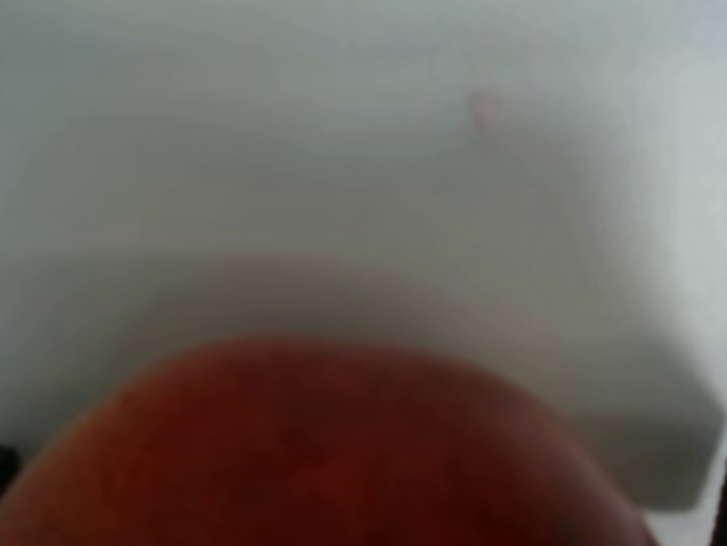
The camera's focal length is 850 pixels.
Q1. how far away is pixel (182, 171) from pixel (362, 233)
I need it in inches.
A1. Taking depth into account, pixel (362, 233) and pixel (182, 171) are 1.0 in apart.

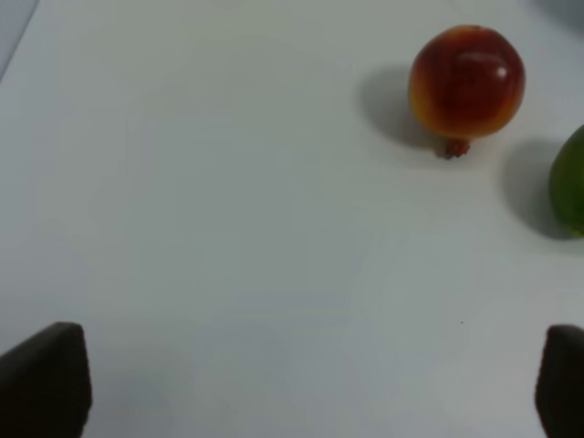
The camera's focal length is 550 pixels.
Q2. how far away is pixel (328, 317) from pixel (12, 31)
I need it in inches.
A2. Taking depth into account, pixel (12, 31) and pixel (328, 317) are 13.3 in apart.

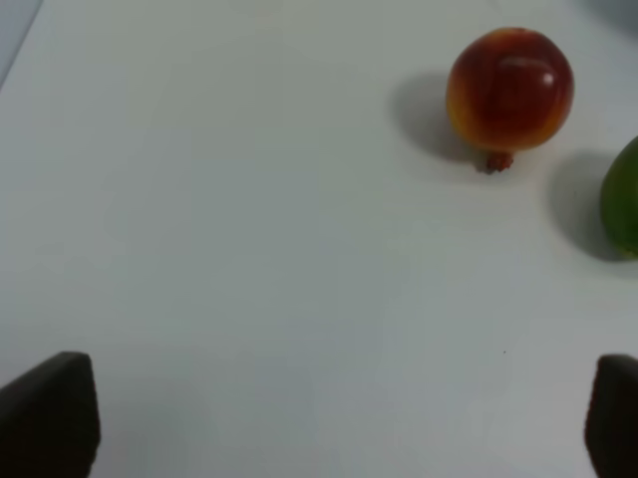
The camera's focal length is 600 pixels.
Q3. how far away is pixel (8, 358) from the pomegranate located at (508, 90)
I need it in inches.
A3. Taking depth into account, the pomegranate located at (508, 90) and pixel (8, 358) are 13.2 in apart.

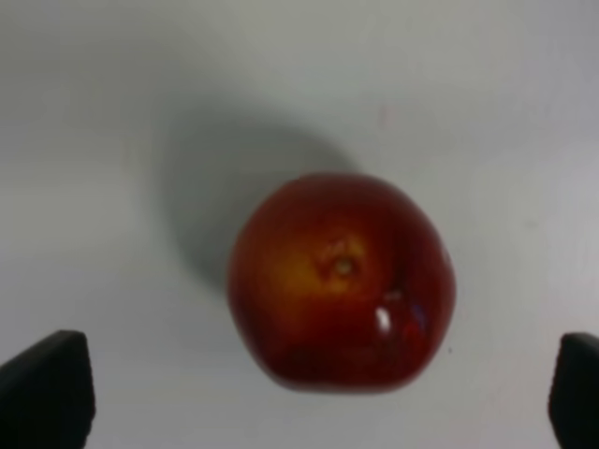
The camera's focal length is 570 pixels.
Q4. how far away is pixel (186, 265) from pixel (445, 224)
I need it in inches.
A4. Taking depth into account, pixel (445, 224) and pixel (186, 265) are 4.1 in apart.

